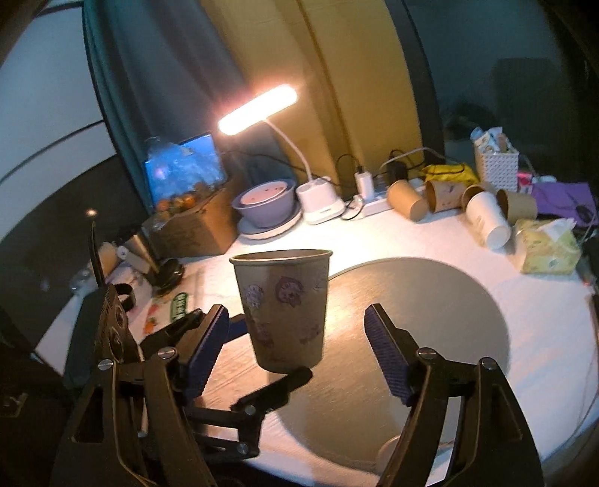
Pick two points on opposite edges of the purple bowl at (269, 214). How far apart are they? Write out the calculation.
True size ≈ 13.6 cm
Edges: (242, 215), (294, 197)
Size in the image = √((294 − 242)² + (215 − 197)²) = 55 px
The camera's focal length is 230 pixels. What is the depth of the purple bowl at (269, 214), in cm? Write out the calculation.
Depth = focal length × true size ÷ size in the image = 230 × 13.6 ÷ 55 = 56.9 cm
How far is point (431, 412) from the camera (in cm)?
4.7
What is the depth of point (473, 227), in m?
0.352
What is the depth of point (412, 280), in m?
0.317
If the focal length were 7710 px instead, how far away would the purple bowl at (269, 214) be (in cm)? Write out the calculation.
Depth = focal length × true size ÷ size in the image = 7710 × 13.6 ÷ 55 = 1906.5 cm
